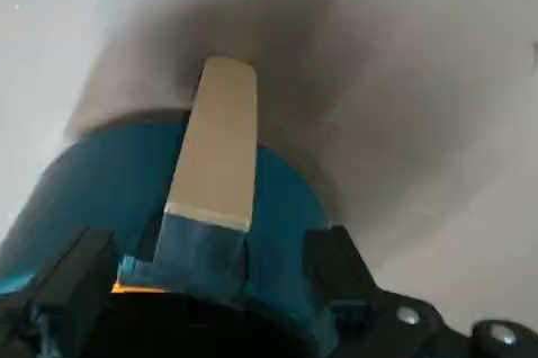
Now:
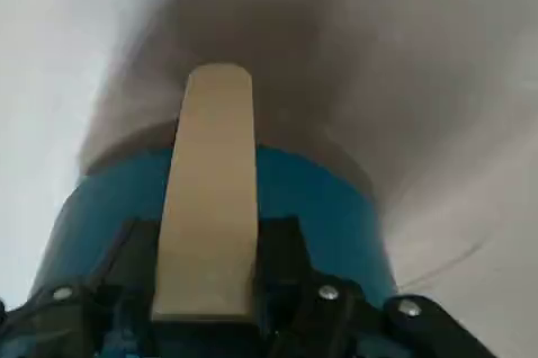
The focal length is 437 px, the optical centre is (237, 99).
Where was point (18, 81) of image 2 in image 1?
[35, 159]
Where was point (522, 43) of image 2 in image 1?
[412, 181]
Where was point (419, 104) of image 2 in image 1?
[337, 212]
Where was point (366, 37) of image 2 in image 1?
[297, 163]
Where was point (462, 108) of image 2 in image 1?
[369, 219]
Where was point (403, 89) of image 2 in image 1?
[325, 201]
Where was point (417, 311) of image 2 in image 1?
on the gripper
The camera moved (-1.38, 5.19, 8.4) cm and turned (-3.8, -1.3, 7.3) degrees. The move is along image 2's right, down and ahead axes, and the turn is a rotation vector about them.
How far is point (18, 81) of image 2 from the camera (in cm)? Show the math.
Match in image 1: (35, 159)
Lens distortion: small
Corrected for the turn = (35, 159) rotated by (3.8, 1.3, -7.3) degrees = (56, 153)
Parallax in y = 153 − 81 = 72 px
Pixels from centre = 153 − 99 = 54 px
Depth = (focal length × move down − pixels from centre × move ahead) / parallax = (437 × 5.19 − 54 × 8.4) / 72 = (2268.03 − 453.6) / 72 = 1814.43 / 72 = 25.2 cm
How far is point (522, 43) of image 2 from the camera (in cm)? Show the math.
Match in image 1: (412, 181)
Lens distortion: small
Corrected for the turn = (412, 181) rotated by (3.8, 1.3, -7.3) degrees = (429, 129)
Parallax in x = 429 − 522 = -93 px
Pixels from centre = 429 − 237 = 192 px
Depth = (focal length × move right − pixels from centre × move ahead) / parallax = (437 × (-1.38) − 192 × 8.4) / (-93) = (-603.06 − 1612.8) / (-93) = -2215.86 / (-93) = 23.8 cm
